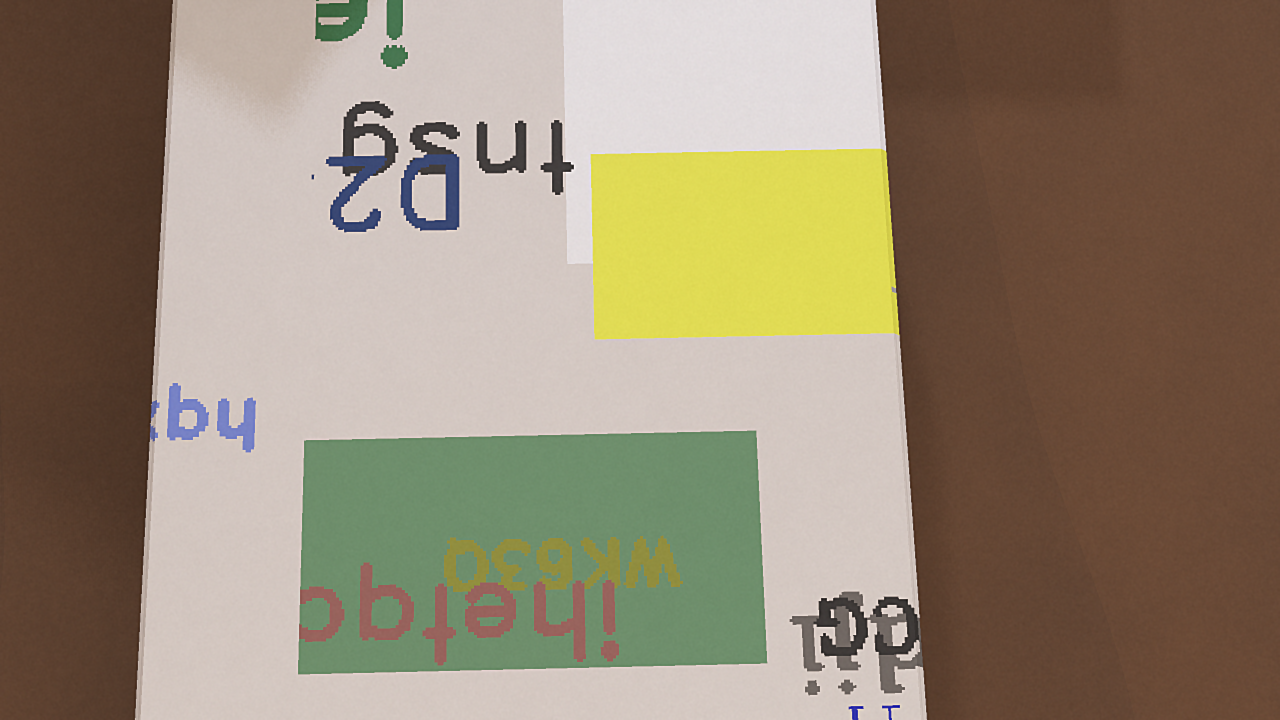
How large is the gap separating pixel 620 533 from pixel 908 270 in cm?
7.9

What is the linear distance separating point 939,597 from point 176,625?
108 millimetres

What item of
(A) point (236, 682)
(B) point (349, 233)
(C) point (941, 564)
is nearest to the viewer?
(A) point (236, 682)

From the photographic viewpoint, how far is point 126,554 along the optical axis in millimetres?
336

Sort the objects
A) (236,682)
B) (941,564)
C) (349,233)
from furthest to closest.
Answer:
(941,564)
(349,233)
(236,682)

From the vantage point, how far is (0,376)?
346 mm

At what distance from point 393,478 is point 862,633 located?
6.1cm

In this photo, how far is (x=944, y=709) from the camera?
0.329 metres

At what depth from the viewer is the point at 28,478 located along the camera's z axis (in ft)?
1.115

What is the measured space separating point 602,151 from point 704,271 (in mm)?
22

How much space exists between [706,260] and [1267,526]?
0.093 metres

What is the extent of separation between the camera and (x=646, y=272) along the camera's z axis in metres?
0.309

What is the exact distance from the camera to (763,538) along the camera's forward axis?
29.6 centimetres

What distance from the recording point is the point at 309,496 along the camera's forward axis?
0.977 feet

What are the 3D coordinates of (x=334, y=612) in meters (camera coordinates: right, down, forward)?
(-0.037, 0.031, 0.292)

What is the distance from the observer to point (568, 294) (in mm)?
308

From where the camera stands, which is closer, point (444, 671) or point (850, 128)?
point (444, 671)

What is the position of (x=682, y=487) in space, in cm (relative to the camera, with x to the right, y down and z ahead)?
(0.5, 1.6, 29.9)

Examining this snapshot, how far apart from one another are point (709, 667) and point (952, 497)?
0.211ft

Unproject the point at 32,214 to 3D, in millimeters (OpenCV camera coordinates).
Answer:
(-90, -22, 355)

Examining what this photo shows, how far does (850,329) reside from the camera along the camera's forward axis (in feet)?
1.006

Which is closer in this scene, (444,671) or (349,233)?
(444,671)
